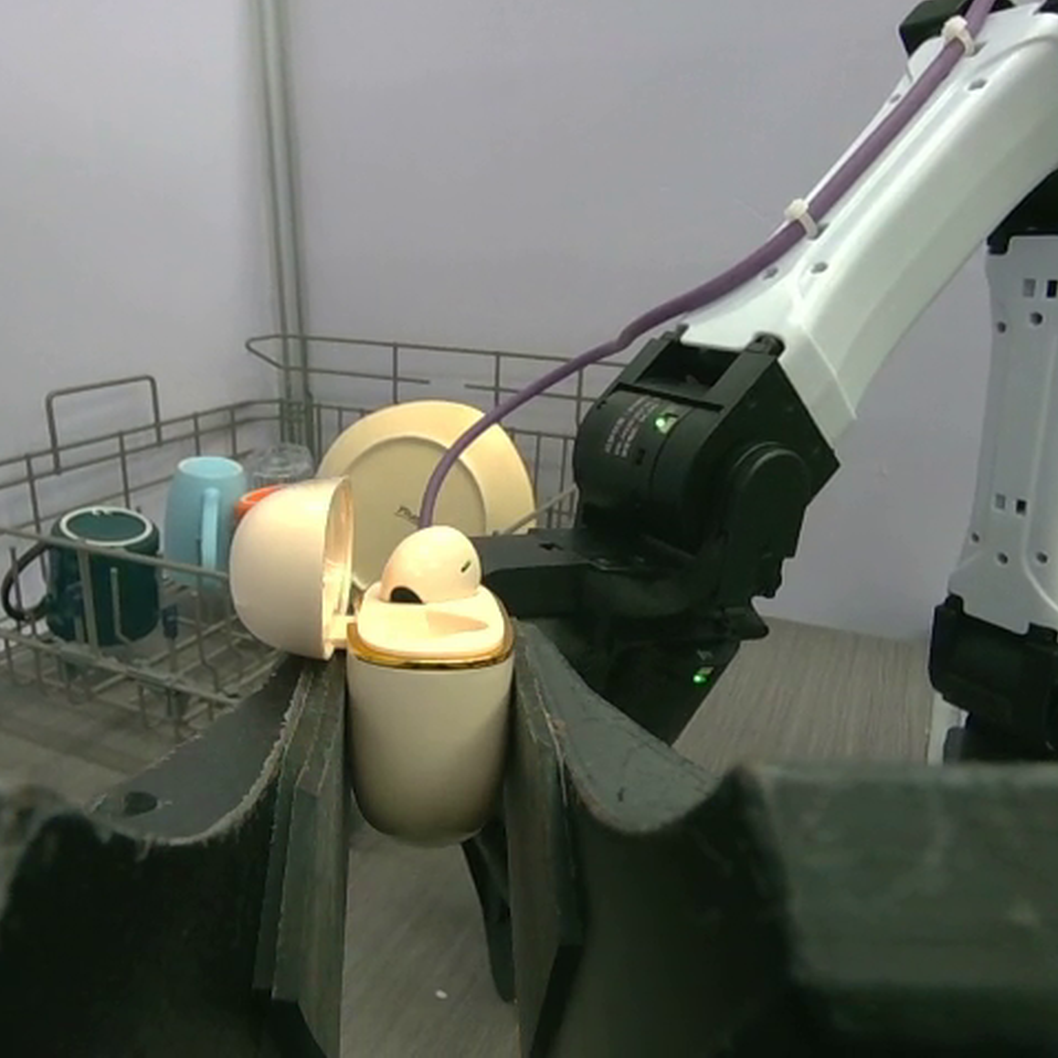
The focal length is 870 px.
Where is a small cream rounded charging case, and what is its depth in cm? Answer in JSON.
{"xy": [429, 661], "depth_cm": 11.6}
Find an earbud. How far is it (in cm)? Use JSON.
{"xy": [434, 566], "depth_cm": 13.2}
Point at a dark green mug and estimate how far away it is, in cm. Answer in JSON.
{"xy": [124, 588], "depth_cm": 66.4}
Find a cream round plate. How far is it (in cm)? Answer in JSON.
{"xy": [389, 451], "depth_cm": 68.5}
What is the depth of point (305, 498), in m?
0.121
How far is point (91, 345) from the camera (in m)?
0.804
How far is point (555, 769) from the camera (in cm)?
8.4
